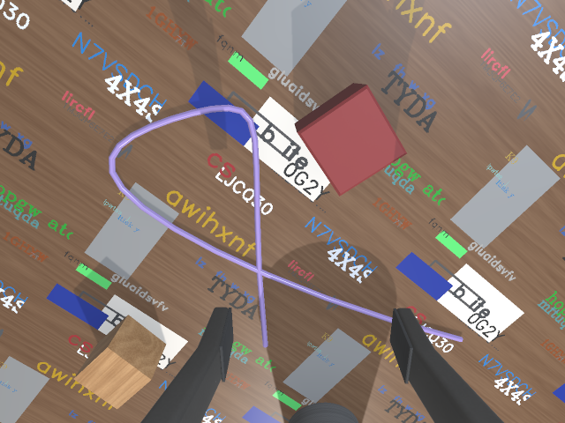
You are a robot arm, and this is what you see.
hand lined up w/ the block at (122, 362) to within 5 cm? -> No
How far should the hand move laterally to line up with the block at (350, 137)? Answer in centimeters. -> Right 1.6 cm
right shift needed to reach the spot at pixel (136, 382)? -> No
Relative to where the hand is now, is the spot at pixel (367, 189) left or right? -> Right
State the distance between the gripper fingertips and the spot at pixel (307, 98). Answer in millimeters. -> 112 mm
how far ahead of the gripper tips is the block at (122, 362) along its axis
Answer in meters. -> 0.022 m
